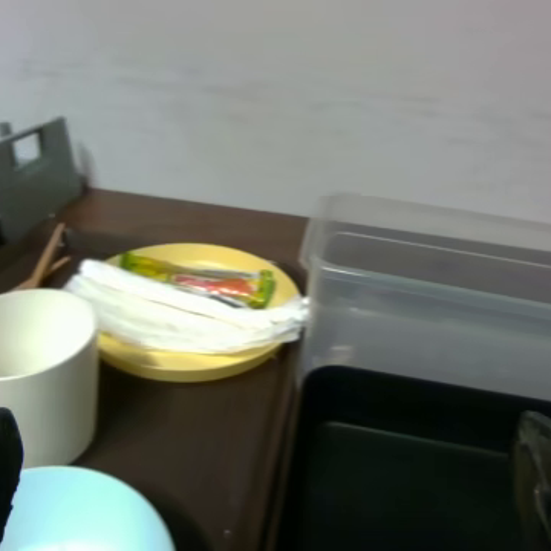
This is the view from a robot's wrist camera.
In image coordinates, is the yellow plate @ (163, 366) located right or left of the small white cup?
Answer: Right.
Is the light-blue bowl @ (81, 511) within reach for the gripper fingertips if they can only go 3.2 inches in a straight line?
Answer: No.
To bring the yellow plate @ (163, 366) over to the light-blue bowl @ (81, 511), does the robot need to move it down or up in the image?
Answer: Down.
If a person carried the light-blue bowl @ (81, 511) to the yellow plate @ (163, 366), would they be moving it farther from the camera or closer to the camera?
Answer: Farther.
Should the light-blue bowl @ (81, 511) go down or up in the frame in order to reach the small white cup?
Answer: Up.
